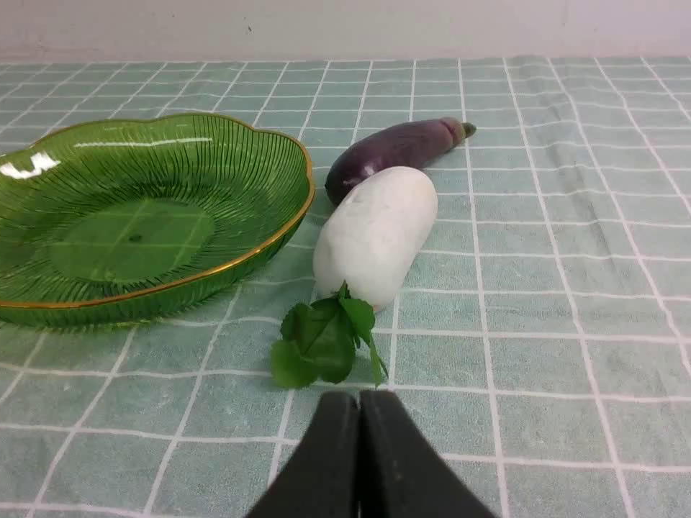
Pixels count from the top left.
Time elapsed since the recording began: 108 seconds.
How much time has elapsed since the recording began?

108 seconds

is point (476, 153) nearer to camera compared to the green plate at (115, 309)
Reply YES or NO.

NO.

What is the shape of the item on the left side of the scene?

It is round and shallow, with a gently scalloped rim.

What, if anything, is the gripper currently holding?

The gripper is not holding anything.

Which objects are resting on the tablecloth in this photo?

Green plate, eggplant, white radish with leaves

